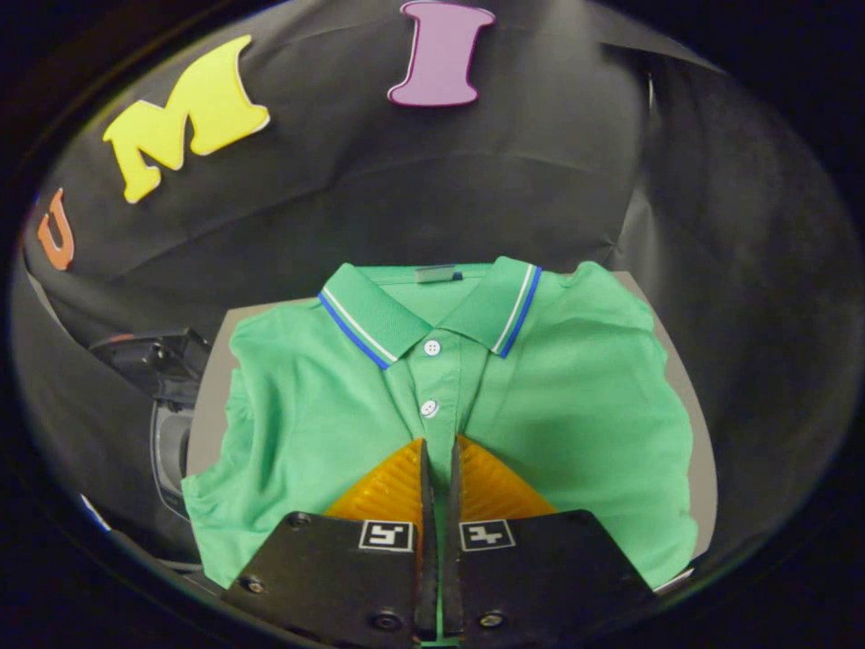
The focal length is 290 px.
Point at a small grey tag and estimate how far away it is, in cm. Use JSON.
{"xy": [436, 273], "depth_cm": 19.8}
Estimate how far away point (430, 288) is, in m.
0.197
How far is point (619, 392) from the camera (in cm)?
13.4
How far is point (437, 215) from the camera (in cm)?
51.7
